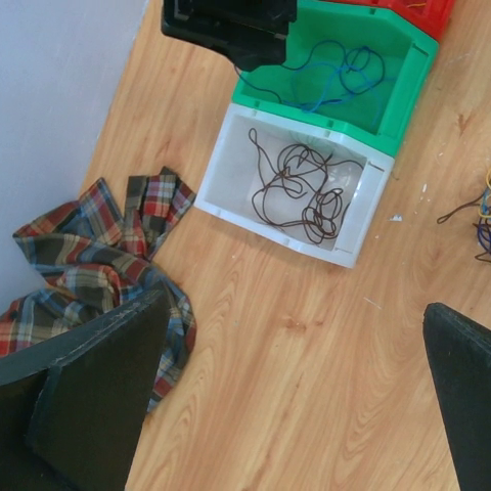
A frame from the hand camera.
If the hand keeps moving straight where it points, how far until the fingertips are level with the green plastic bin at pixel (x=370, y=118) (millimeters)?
344 millimeters
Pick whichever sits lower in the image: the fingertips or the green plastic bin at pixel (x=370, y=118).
the fingertips
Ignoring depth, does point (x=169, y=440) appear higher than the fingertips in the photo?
no
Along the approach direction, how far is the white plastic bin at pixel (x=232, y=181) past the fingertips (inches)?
12.2 inches
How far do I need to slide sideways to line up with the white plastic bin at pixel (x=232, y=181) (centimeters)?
7.9 centimeters left
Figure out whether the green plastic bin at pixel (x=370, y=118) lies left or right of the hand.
right
